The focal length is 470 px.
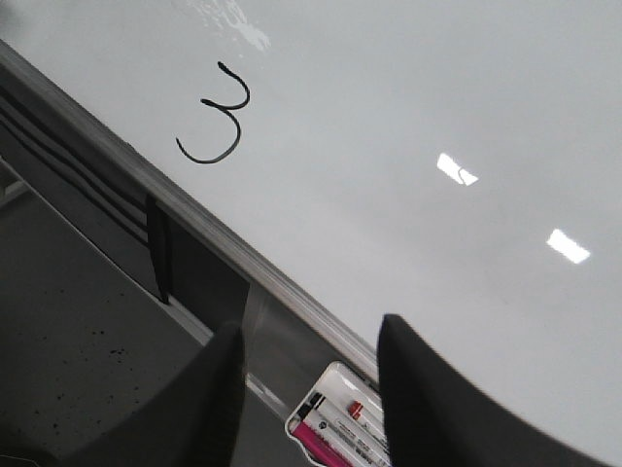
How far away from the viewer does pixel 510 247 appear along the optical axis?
0.296 meters

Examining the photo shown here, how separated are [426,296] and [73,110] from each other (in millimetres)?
323

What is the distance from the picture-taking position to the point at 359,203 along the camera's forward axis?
0.328 meters

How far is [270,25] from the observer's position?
329mm

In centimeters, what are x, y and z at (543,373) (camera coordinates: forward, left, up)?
(30.2, -14.4, -9.4)

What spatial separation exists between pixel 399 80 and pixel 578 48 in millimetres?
99

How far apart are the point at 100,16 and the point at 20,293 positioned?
40.22 inches

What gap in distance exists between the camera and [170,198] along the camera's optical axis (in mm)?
379

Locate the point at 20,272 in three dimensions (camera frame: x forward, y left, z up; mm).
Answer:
(1198, 734, -123)

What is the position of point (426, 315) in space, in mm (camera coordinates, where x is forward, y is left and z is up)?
(324, -76, -63)

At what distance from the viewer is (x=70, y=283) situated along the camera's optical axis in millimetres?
1203

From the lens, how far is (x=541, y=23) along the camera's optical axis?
10.46 inches

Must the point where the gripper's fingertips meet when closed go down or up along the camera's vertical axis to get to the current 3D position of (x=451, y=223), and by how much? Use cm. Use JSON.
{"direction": "up", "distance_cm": 3.2}

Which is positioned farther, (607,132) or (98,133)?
(98,133)

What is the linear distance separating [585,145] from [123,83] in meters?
0.332

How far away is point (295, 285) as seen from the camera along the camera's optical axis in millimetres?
357

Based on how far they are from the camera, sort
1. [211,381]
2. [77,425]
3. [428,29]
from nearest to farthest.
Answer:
[211,381]
[428,29]
[77,425]

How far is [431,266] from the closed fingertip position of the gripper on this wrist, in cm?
21.3

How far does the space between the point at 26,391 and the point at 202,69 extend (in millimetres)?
1025

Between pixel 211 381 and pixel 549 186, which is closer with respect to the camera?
pixel 211 381

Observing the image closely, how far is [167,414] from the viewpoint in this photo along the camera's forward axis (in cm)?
7.5

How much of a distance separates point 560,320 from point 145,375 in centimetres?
102.4

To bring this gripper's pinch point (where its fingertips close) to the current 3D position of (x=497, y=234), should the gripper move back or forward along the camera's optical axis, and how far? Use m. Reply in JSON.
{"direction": "forward", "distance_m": 0.180}

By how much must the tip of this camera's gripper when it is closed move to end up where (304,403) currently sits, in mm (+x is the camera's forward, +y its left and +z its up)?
(335, 10, -138)

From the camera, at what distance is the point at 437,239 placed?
1.022ft

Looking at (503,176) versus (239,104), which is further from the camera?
(239,104)

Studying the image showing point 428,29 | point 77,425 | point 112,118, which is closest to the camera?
point 428,29
